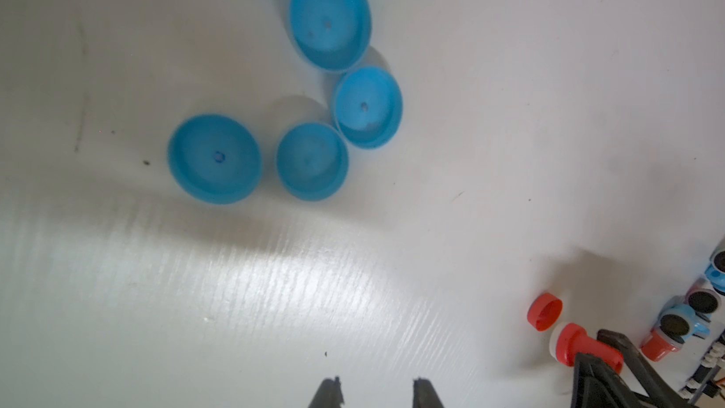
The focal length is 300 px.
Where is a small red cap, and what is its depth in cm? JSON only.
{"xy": [546, 308], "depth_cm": 21.4}
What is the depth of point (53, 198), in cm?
8.4
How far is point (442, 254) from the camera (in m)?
0.155
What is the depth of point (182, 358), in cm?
11.8
